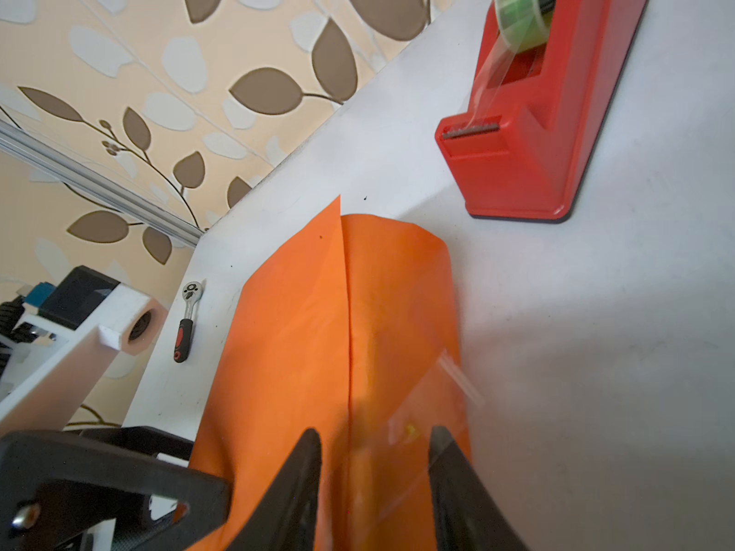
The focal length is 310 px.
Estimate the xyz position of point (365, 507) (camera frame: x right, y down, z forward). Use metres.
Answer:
(0.000, 0.063, 0.091)

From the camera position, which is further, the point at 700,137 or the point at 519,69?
the point at 519,69

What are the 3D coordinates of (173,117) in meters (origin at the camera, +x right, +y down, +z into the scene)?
(-0.340, -0.261, 0.545)

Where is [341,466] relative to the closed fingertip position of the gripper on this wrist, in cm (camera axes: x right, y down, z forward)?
(-0.9, 0.7, 0.2)

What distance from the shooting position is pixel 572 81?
14.1 cm

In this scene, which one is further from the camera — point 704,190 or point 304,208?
point 304,208

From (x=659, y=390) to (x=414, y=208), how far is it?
18.0 cm

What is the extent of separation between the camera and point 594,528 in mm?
110

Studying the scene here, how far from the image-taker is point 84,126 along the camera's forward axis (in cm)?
57.1

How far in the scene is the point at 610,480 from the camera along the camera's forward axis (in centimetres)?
11.2

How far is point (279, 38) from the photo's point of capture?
0.43 m

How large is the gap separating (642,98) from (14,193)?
0.90 metres

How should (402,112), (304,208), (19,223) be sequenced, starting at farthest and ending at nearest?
(19,223) > (304,208) > (402,112)

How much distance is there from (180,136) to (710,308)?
2.323ft

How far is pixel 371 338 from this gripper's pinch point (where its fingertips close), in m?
0.04

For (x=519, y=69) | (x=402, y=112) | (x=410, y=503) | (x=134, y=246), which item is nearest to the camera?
(x=410, y=503)

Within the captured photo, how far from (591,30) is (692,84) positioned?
0.186ft

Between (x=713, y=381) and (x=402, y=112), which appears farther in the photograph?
(x=402, y=112)

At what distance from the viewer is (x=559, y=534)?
0.380ft

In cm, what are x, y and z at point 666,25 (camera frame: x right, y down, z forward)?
(16.9, -13.3, 16.7)

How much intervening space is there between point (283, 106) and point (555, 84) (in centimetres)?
47.6

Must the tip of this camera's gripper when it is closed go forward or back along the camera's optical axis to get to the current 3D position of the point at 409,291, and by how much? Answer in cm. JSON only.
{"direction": "forward", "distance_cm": 4.5}

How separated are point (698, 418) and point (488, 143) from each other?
0.12m

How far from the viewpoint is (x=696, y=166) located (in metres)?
0.13

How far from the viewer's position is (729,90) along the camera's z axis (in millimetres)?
134

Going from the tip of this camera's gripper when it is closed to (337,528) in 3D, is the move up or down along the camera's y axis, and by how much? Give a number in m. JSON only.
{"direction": "down", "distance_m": 0.019}

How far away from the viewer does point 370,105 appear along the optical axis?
0.40 metres
